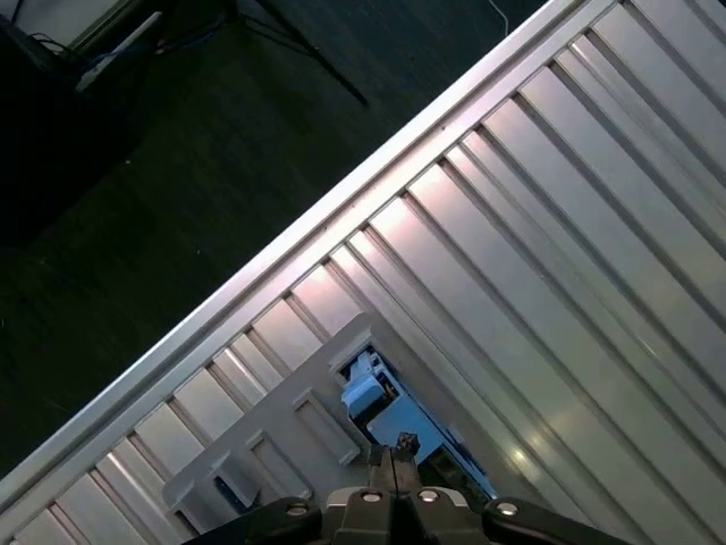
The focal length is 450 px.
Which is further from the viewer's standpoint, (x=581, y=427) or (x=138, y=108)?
(x=138, y=108)

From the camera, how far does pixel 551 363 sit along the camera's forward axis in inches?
13.51

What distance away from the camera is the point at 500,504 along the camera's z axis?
0.353ft

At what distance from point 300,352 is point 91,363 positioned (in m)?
1.052

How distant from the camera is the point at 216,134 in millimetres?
1186

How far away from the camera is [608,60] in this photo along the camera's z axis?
354mm

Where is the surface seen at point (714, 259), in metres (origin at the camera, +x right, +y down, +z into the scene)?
(0.274, -0.014, 0.346)

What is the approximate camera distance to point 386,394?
7.41 inches

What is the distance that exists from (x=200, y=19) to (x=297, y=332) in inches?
46.36

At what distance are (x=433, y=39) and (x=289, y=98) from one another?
0.422 meters

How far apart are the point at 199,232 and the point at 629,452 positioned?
1.070 m

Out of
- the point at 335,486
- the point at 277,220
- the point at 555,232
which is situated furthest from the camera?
the point at 277,220

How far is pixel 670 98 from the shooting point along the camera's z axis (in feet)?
1.154

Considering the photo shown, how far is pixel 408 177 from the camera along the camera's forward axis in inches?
13.78

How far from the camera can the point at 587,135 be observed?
0.351m

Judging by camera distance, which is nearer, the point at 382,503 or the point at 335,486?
the point at 382,503

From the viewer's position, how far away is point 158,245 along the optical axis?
3.820 feet

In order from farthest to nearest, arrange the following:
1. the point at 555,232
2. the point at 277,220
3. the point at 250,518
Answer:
1. the point at 277,220
2. the point at 555,232
3. the point at 250,518

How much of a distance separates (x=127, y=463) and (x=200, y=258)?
0.882 metres

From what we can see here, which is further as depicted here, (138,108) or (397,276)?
(138,108)

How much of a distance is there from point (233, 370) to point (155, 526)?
0.129 m

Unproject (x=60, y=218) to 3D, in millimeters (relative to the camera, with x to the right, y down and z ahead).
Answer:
(-796, -155, 1167)

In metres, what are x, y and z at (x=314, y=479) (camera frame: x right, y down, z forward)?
(-0.036, 0.148, 0.328)
